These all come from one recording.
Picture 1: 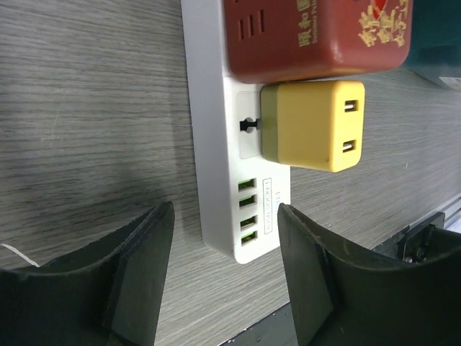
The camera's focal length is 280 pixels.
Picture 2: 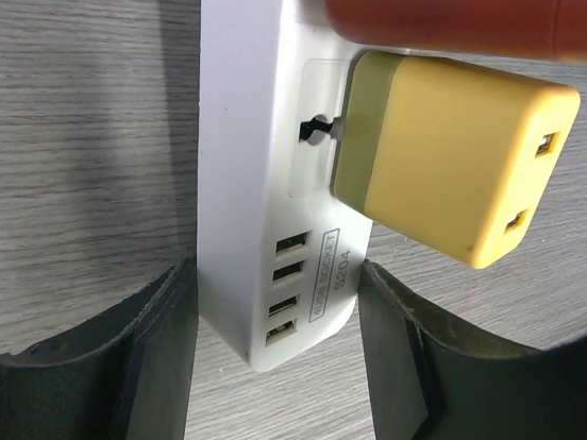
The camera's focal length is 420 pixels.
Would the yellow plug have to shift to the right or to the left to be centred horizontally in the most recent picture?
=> left
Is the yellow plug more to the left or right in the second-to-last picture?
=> right
